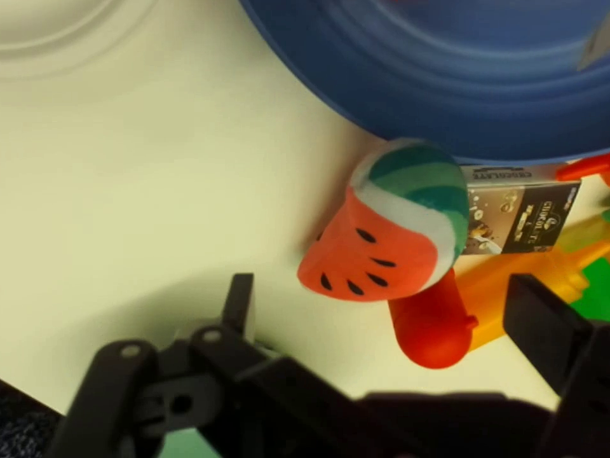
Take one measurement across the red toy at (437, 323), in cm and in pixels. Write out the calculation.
Actual size ≈ 4.1 cm
Edges: (398, 343), (466, 310)
Size in the image = sqrt((466 - 398)^2 + (343 - 310)^2) = 76 px
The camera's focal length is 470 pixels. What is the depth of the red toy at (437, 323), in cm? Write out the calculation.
Distance = focal length * actual size / size in the image = 470 * 4.1 / 76 = 25.4 cm
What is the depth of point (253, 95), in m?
0.208
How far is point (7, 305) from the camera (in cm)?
30.4
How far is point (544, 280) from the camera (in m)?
0.255
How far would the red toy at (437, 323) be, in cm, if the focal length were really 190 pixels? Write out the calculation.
Distance = focal length * actual size / size in the image = 190 * 4.1 / 76 = 10.2 cm
